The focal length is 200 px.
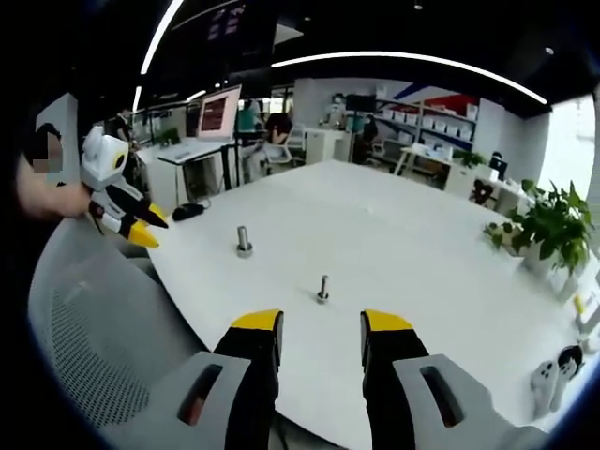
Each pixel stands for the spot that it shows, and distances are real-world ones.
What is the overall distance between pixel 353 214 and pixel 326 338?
42.3 centimetres

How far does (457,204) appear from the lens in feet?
2.598

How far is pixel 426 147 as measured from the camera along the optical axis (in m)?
2.702

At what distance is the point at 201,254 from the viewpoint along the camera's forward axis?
1.317ft

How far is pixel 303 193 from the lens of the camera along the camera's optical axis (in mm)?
735

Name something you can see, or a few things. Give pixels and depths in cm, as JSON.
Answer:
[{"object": "slimmer bolt", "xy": [323, 291], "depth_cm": 32.1}, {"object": "thicker stud", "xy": [243, 242], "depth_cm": 39.8}]

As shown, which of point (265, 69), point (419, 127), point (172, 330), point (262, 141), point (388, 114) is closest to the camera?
point (172, 330)

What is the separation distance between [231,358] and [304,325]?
0.810 ft

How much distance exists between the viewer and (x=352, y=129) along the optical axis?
386.2 centimetres

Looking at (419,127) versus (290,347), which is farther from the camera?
(419,127)

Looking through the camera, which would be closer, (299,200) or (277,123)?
(299,200)

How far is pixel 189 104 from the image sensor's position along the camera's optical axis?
3460mm

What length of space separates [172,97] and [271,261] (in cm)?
526.2

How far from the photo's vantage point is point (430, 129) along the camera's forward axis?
4004 millimetres

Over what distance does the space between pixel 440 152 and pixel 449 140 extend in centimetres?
202.2

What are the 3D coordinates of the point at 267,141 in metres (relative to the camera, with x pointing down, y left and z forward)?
(-1.127, 0.627, 2.476)

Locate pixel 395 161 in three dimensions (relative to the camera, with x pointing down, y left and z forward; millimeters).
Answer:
(-1595, -2066, 4595)

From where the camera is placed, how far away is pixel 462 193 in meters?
2.201
